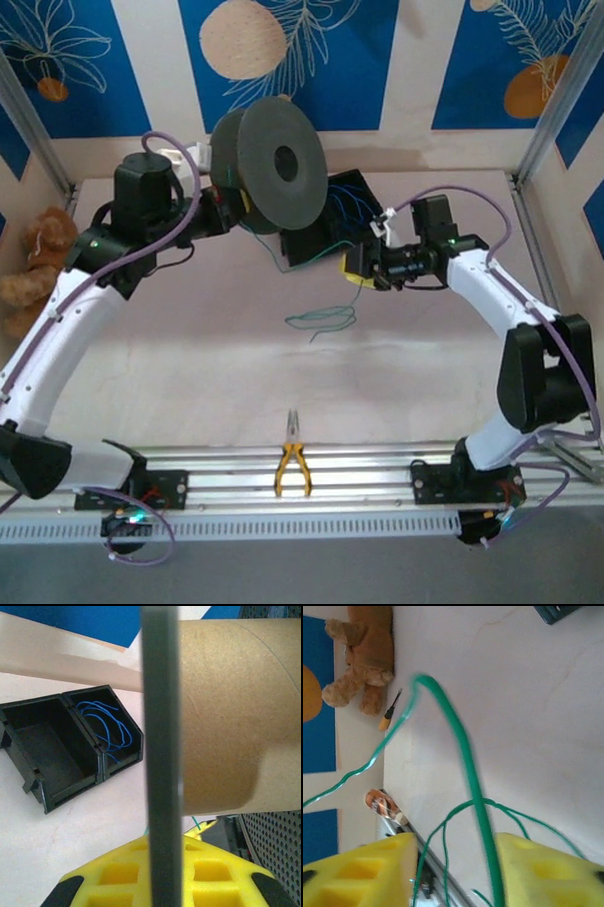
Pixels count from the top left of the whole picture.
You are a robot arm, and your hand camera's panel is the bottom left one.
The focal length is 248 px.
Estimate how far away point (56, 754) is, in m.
0.475
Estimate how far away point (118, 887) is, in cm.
6.0
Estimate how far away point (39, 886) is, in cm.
36.3
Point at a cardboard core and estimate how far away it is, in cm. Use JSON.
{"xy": [257, 712], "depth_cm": 7.6}
